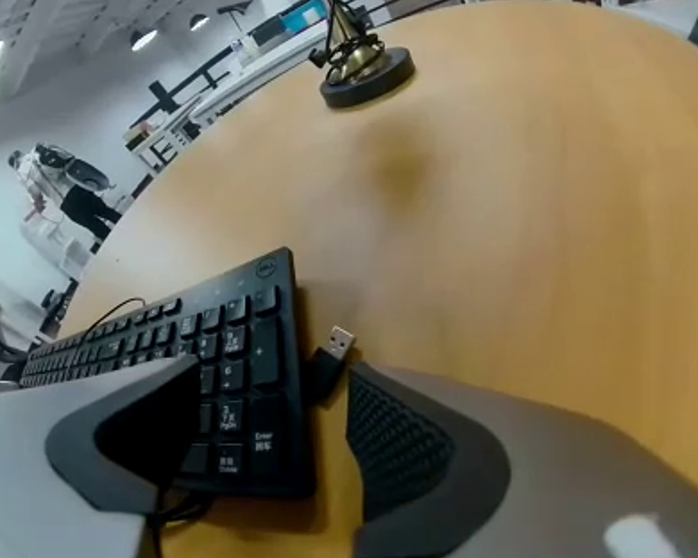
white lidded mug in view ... False
black USB plug position in the image ... (333, 349)
